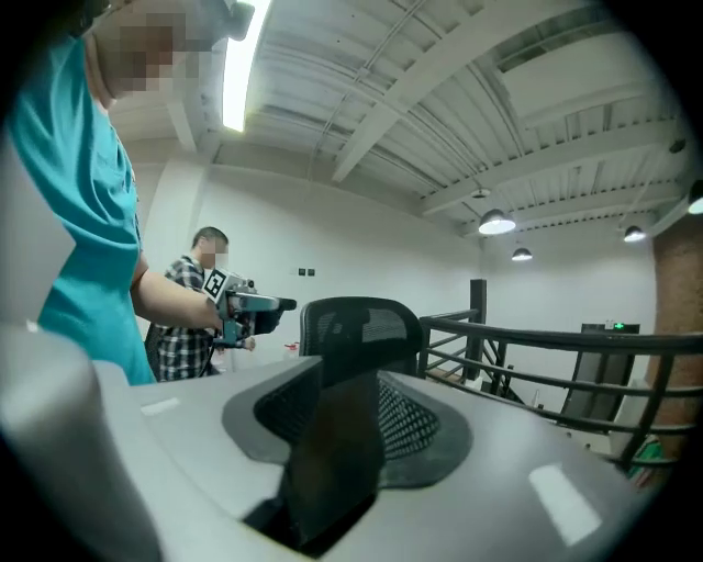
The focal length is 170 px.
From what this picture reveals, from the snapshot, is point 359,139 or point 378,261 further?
point 378,261

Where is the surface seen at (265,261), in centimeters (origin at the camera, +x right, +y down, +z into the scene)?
(-110.5, -13.8, 212.5)

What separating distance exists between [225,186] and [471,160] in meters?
3.913

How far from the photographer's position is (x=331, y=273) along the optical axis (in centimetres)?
249.0

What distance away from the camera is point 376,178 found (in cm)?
294.9

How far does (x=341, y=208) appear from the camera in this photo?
2617 mm

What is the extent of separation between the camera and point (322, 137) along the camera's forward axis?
2110mm

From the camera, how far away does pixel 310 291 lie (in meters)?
2.354

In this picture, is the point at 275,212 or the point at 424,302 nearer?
the point at 275,212

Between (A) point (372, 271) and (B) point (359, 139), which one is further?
(A) point (372, 271)

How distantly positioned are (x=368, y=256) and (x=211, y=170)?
2825mm

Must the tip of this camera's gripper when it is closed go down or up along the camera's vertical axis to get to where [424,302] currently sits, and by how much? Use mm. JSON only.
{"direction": "down", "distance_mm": 574}

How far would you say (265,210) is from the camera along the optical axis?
7.043ft

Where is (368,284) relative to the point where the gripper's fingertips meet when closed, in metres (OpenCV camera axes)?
(0.371, 0.161, 2.612)

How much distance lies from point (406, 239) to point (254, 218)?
8.761 ft

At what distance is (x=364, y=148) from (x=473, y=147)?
1777mm

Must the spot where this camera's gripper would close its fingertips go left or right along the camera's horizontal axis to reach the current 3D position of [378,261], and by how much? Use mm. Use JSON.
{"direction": "right", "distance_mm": 556}

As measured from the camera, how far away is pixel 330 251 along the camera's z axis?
8.197 ft

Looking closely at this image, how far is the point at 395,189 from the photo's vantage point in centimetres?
312.1

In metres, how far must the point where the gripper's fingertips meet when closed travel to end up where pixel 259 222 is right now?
2.454

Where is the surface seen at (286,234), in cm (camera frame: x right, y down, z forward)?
(-85.9, -53.5, 225.5)

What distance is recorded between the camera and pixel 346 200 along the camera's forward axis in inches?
104.88

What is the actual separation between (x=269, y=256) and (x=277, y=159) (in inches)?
61.66

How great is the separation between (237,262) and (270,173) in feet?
4.655

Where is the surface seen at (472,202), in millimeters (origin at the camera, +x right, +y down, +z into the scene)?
(2816, -1548, 3012)
